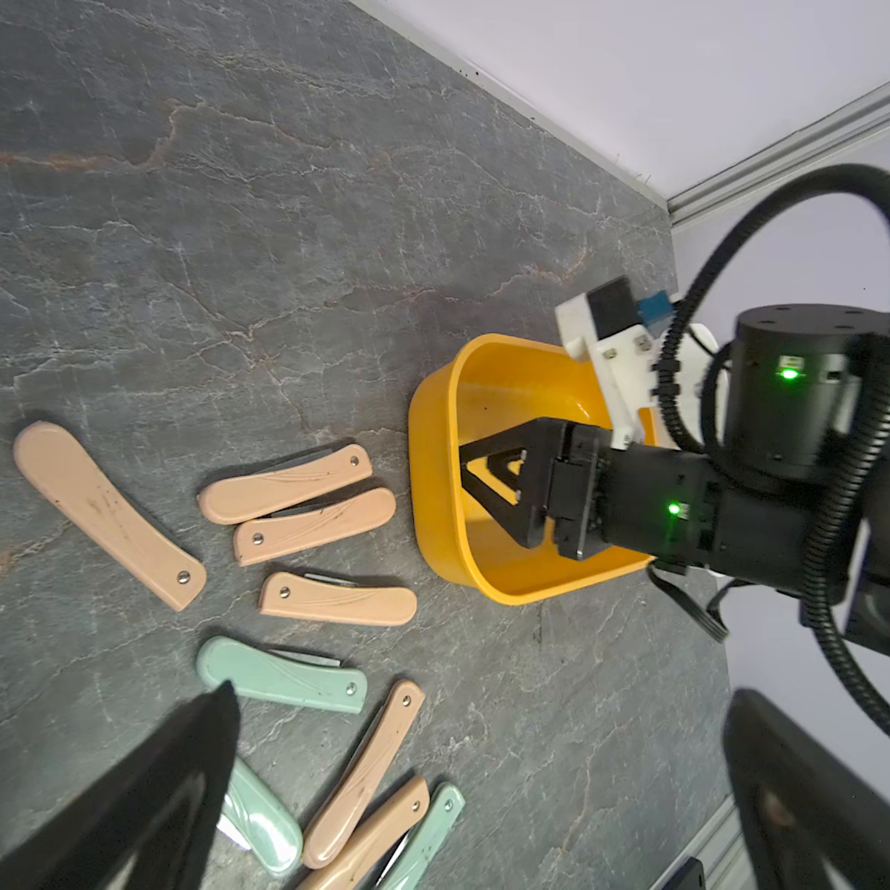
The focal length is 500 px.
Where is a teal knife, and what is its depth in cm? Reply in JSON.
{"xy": [293, 678], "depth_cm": 27.0}
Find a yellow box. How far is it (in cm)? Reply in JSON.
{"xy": [511, 381], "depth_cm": 41.6}
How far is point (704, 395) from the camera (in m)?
0.216
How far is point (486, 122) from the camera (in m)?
0.463
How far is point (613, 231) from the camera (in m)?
0.594
